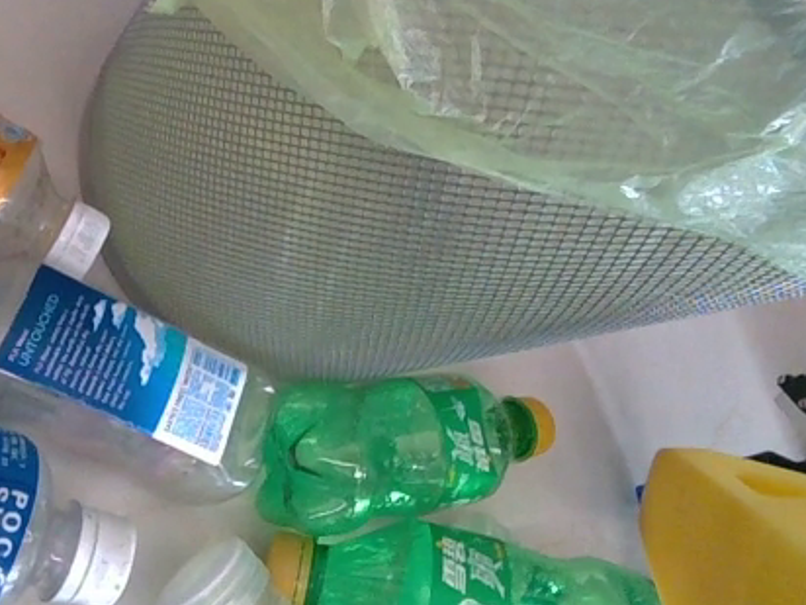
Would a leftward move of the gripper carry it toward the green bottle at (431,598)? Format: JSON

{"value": false}

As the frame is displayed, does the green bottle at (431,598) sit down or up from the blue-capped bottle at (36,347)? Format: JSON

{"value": "down"}

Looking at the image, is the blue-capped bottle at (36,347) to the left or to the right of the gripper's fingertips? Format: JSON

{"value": "left"}

